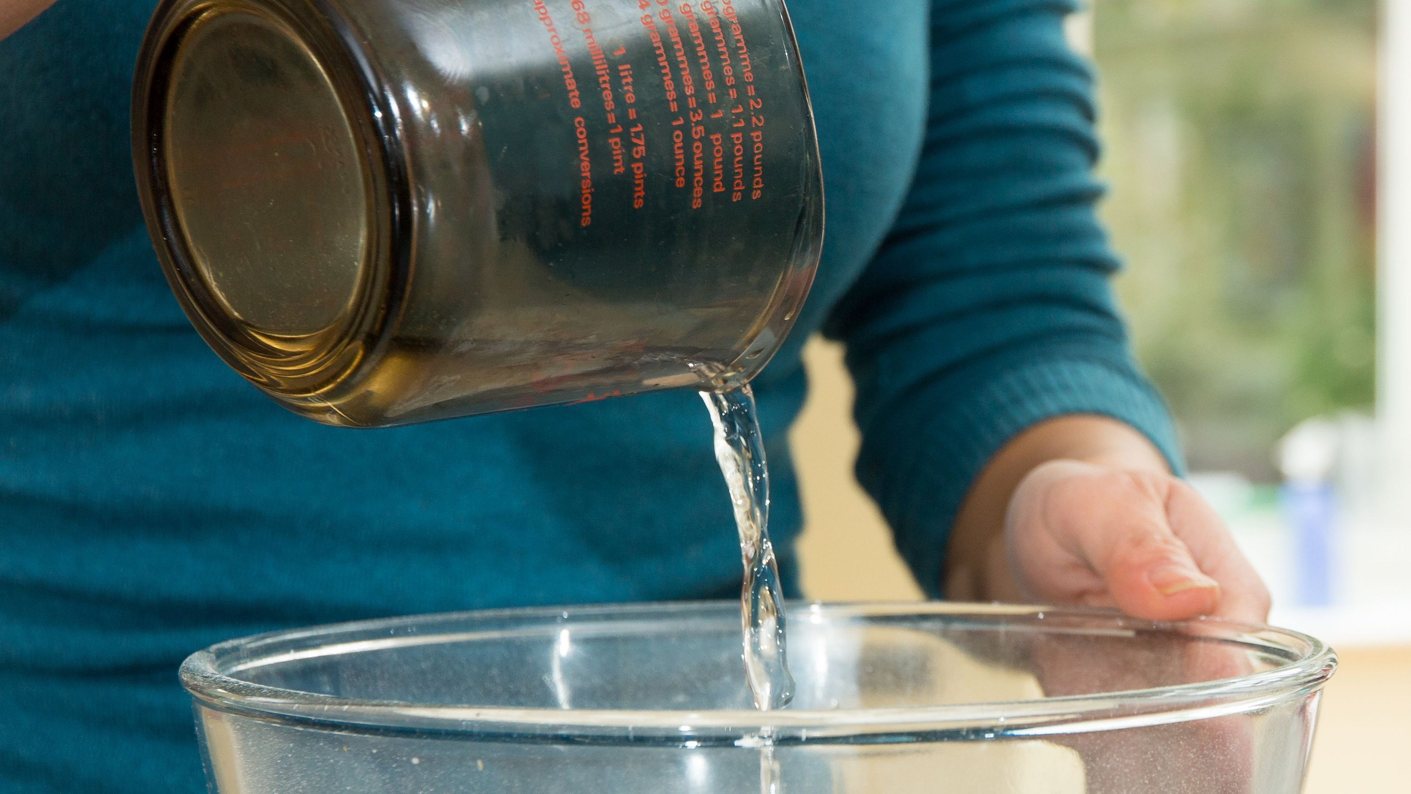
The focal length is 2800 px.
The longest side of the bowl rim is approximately 23 cm.
